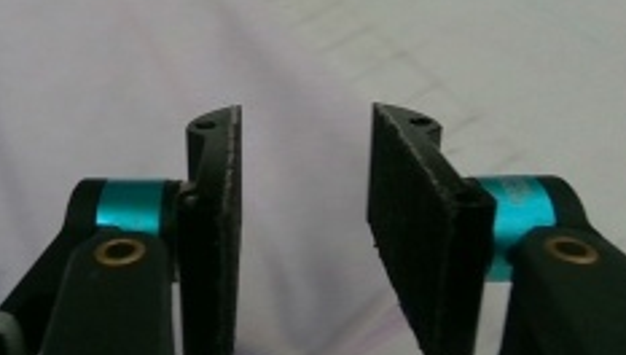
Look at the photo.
From this vantage point, how far off is the point at x=436, y=36?
(A) 0.231 metres
(B) 0.148 metres
A
At what distance from the camera does the point at x=178, y=49 appear?
(A) 0.494 metres
(B) 0.230 metres
B
What's the z-distance of the point at x=420, y=200 from the camera?
(A) 0.029 metres
(B) 0.060 metres
(C) 0.041 metres
(D) 0.086 metres
D
